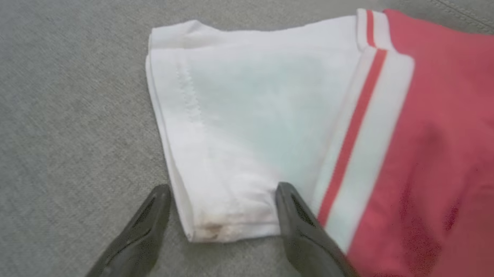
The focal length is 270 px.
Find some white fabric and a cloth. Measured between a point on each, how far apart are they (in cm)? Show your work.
White fabric: pixel (248, 87), depth ≈ 12.7 cm
Cloth: pixel (427, 178), depth ≈ 9.7 cm
Offset in the image plane ≈ 7.6 cm
Depth offset = 12.7 - 9.7 = 3.0 cm
Straight-line distance = √(offset in the image plane² + depth offset²) = √(7.6² + 3.0²) = 8.2 cm
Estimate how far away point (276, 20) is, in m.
0.174
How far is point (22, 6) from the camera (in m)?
0.179
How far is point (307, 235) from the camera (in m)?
0.079
